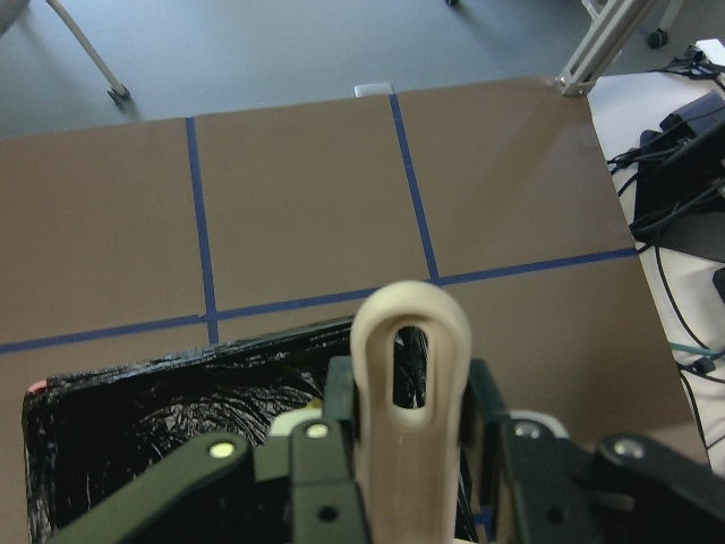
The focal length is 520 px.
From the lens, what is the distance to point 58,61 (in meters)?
1.483

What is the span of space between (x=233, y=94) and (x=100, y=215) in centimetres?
105.9

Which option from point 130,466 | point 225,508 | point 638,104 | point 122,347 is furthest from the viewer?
point 638,104

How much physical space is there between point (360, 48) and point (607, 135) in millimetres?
1094

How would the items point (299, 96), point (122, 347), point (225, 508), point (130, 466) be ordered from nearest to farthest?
point (225, 508) → point (130, 466) → point (122, 347) → point (299, 96)

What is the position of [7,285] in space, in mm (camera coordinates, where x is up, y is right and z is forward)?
(-15, -359, 520)

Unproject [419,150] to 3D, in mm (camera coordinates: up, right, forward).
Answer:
(137, 59, 596)

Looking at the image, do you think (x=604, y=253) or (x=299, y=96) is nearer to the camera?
(x=604, y=253)

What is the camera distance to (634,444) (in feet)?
0.336

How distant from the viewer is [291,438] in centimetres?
10.6

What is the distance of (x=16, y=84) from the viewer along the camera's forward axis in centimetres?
144.7

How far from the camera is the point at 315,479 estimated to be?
9.1 cm

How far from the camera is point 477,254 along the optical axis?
56.0 centimetres

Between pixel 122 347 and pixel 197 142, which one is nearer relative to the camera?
pixel 122 347

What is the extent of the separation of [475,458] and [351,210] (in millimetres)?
459

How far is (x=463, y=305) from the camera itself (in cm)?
54.3

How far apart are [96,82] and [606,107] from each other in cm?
136.2

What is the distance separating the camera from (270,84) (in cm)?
152.7

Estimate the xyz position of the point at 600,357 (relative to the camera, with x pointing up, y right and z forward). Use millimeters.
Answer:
(-89, 237, 533)

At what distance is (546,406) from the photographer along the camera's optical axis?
513mm

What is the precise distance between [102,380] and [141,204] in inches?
8.59

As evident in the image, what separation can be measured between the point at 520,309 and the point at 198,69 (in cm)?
132.9
